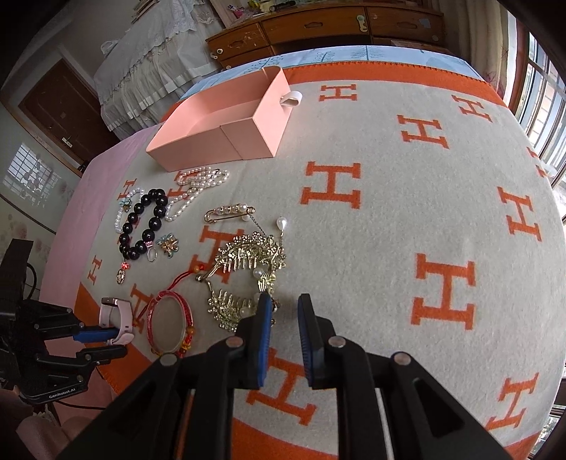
distance from camera to pixel x=283, y=391? 11.4 centimetres.
distance from camera to pixel x=282, y=167? 18.6 centimetres.
distance from camera to pixel x=358, y=337? 11.4 centimetres.
distance from camera to pixel x=357, y=328? 11.6 centimetres.
distance from camera to pixel x=384, y=178? 14.8 centimetres.
